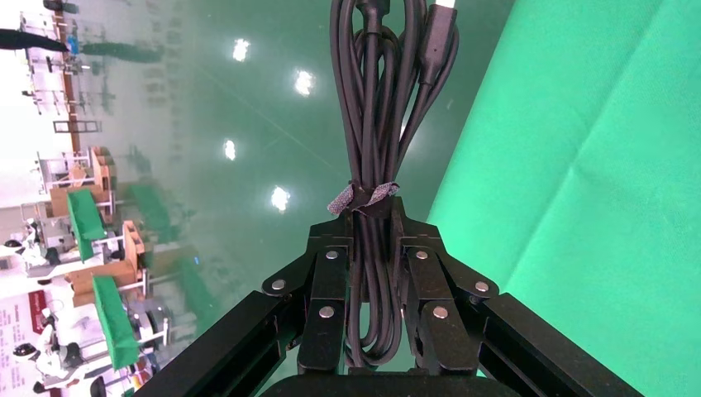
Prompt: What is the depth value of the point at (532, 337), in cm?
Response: It's roughly 9 centimeters from the lens.

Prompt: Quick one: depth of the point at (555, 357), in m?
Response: Somewhere near 0.08 meters.

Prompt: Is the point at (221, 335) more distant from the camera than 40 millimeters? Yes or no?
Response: Yes

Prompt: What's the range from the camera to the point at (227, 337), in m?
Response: Roughly 0.09 meters.

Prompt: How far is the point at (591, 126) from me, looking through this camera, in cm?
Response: About 31 centimeters.

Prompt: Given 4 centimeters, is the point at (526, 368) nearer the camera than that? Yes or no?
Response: No

